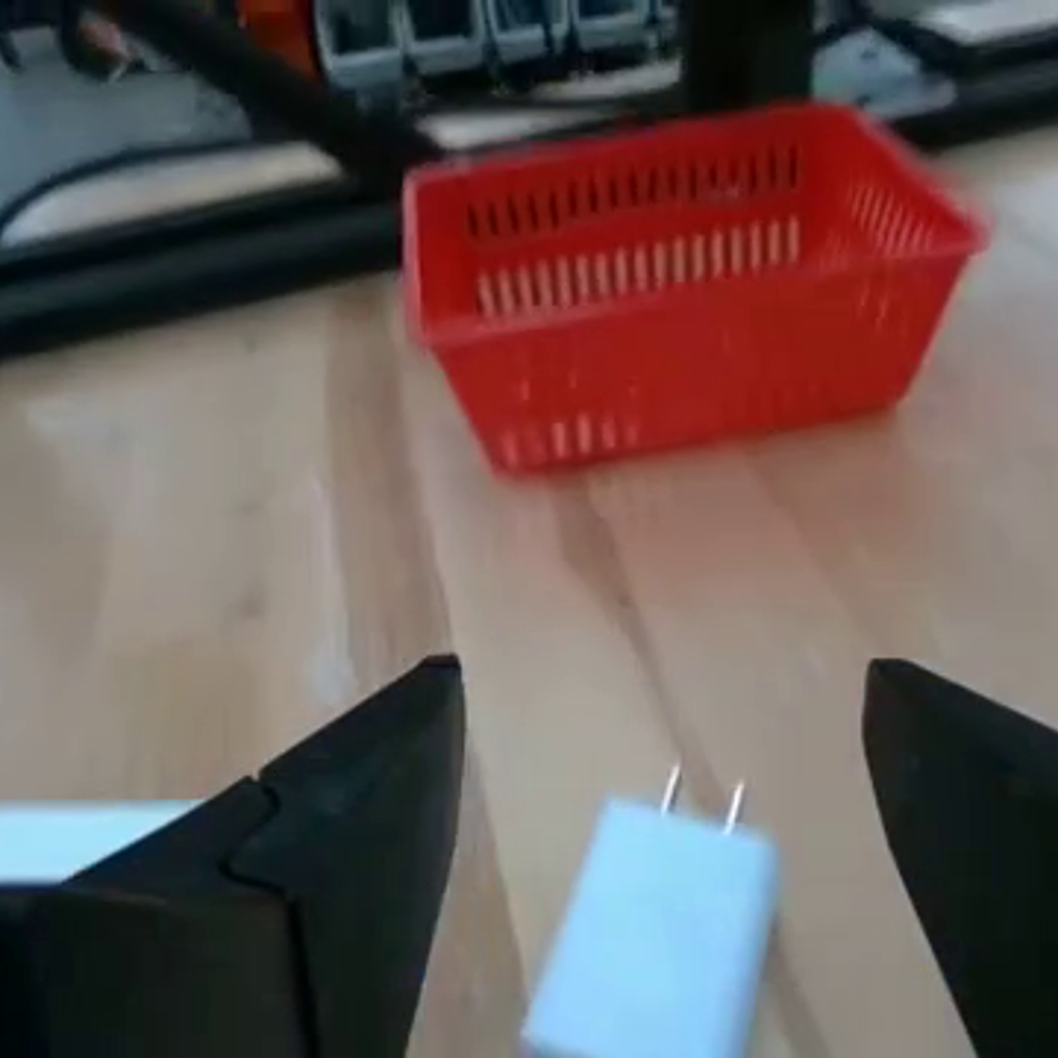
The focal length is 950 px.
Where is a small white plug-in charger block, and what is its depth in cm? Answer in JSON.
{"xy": [653, 912], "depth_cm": 17.1}
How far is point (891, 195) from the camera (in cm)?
28.1
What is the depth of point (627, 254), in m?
0.33
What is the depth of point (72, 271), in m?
0.39
